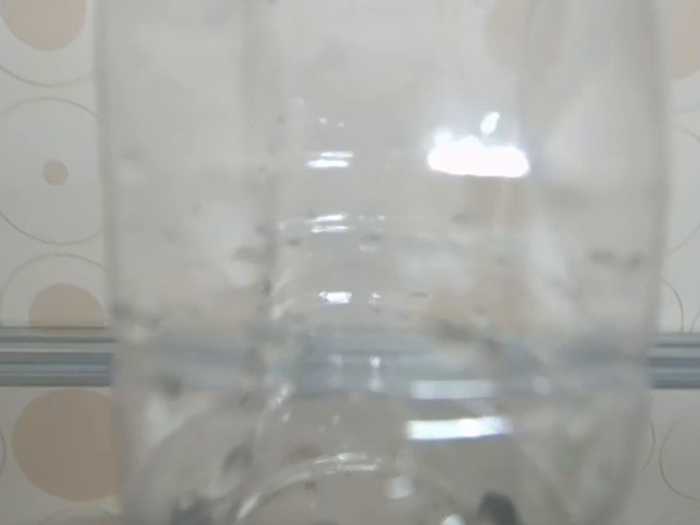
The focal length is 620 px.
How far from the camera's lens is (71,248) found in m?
0.470

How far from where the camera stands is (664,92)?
1.464 ft

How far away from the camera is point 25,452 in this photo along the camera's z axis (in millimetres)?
539

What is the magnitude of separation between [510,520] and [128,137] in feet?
1.255

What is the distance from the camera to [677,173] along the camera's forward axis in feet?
1.548

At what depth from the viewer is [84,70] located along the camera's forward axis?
0.416m

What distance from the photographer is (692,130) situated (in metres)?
0.459

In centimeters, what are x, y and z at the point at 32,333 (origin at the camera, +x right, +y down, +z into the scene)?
(-24.4, 4.8, 48.2)

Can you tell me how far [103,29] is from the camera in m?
0.405

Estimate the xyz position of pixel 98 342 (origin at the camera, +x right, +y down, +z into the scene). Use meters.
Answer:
(-0.191, 0.054, 0.476)

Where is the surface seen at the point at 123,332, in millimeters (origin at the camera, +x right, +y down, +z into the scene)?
(-178, 48, 491)

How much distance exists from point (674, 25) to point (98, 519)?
0.598m

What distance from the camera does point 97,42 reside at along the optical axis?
1.343 ft

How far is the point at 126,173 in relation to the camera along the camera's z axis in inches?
17.32
